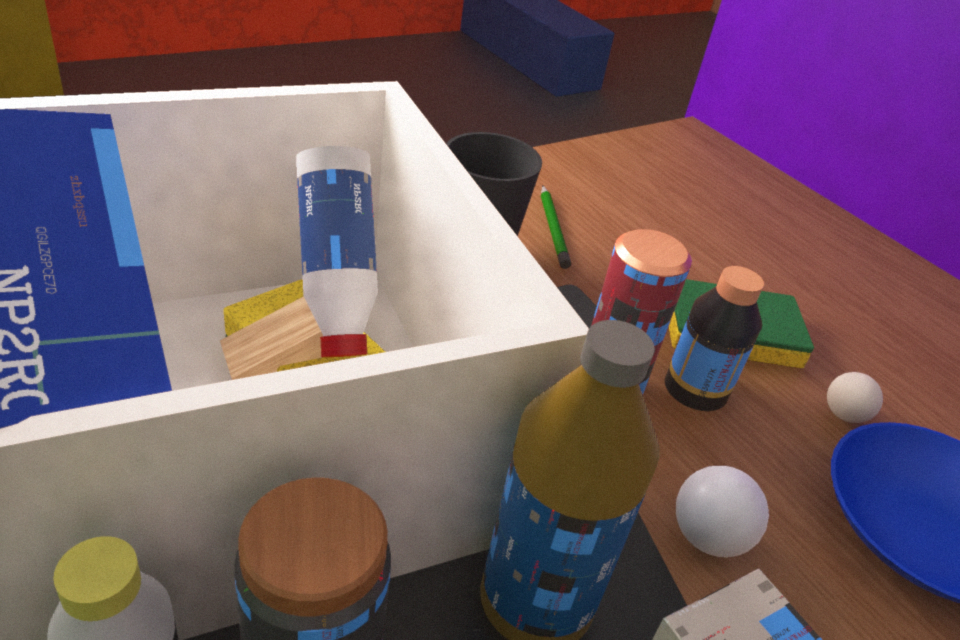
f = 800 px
Is the point at (914,189) nearer than 100 centimeters to the camera or not? yes
From the viewpoint of this shot, is the jar at (313,564) under 80 centimeters away? yes
For the ball at (722,511) and the bottle at (572,491), whose distance to the camera is larger? the ball
Estimate depth: the point at (233,600). 42.3 centimeters
How far is the point at (395,257) from where the picture was taken? 63.4 centimeters
If I'm looking through this camera, how far away is the point at (344,559)? 32.5 centimeters
What depth would a depth sensor at the camera report for the point at (888,393)? 67.0 centimeters
does the point at (662,71) exceed 200 centimeters in distance from the camera yes
